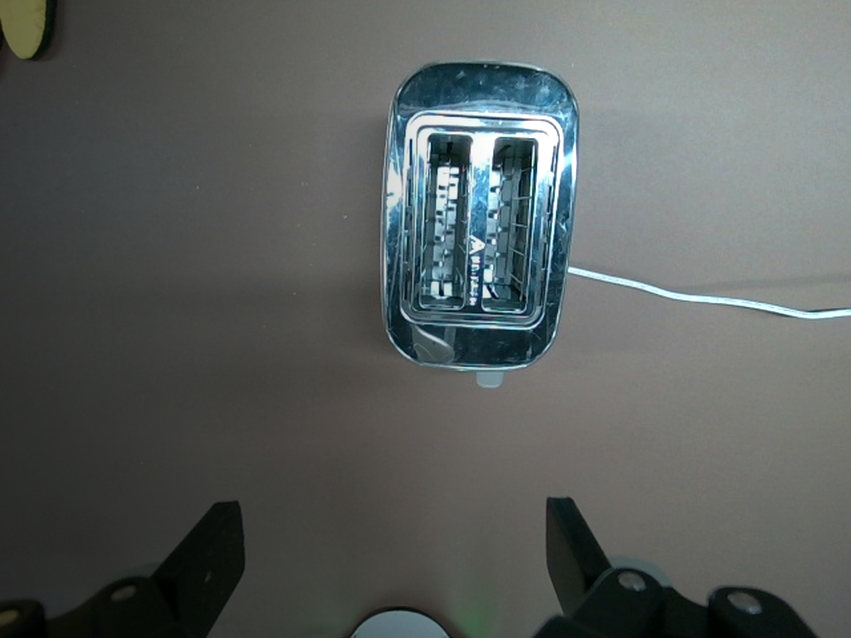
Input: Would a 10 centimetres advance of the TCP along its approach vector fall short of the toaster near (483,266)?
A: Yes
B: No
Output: A
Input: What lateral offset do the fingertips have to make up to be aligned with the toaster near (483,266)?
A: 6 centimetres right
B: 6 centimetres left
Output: A
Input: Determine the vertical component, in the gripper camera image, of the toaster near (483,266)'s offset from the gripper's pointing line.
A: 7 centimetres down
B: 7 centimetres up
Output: B
